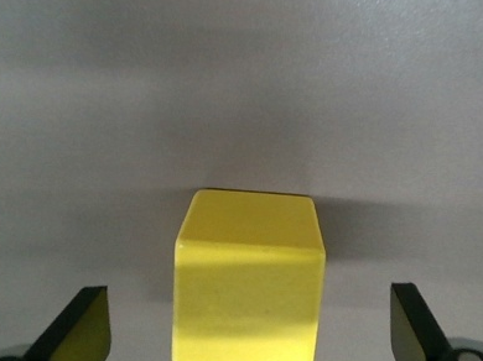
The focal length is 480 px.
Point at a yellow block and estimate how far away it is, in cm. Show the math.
Pixel: (249, 298)
Opposite edges: (174, 278), (322, 288)
Size in pixels = sqrt((322 - 174)**2 + (288 - 278)**2) = 148 px
True size ~ 4.9 cm
Distance = focal length * true size / size in pixels = 480 * 4.9 / 148 = 15.9 cm
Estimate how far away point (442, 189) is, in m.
0.202
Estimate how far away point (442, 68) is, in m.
0.191
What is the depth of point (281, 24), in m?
0.186
